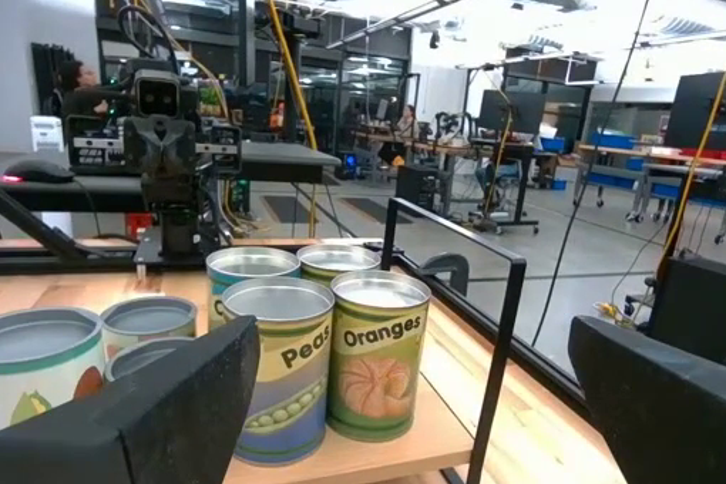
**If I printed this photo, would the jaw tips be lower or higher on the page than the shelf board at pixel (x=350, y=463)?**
higher

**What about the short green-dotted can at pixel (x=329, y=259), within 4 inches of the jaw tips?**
no

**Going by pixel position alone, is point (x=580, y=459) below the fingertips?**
yes

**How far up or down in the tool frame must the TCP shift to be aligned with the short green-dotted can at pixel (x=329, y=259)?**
3.2 inches down

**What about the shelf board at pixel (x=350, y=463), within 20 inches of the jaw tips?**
yes

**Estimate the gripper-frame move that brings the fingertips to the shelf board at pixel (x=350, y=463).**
1.1 inches left; 6.7 inches down; 5.1 inches forward

